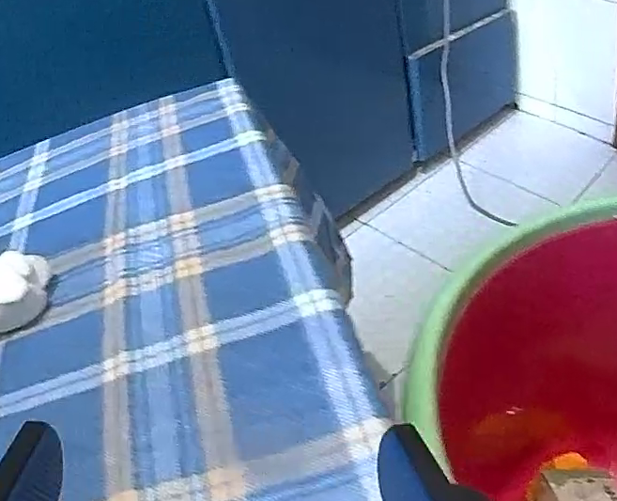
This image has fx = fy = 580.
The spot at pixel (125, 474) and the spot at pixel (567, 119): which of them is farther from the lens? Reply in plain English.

The spot at pixel (567, 119) is the farther one.

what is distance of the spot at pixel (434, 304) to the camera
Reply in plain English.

The depth is 259 mm.

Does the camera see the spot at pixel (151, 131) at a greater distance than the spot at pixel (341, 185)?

No

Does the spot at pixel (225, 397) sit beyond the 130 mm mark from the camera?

Yes

